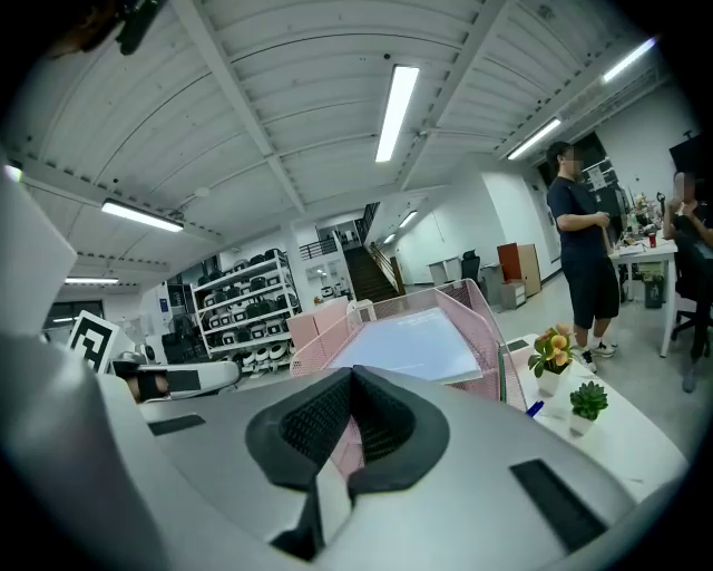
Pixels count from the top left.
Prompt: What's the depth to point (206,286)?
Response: 101.3 in

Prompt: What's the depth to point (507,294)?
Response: 85.2 in

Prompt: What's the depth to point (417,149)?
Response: 80.9 in

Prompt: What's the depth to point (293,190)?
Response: 90.0 in

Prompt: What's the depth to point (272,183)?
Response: 85.2 in

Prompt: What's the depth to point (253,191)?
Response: 85.2 in

